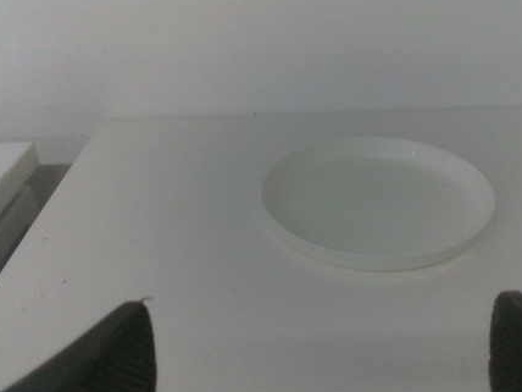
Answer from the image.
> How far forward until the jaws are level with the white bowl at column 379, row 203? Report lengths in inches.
12.7 inches
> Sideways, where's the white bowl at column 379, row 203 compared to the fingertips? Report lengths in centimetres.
Right by 5.9 centimetres
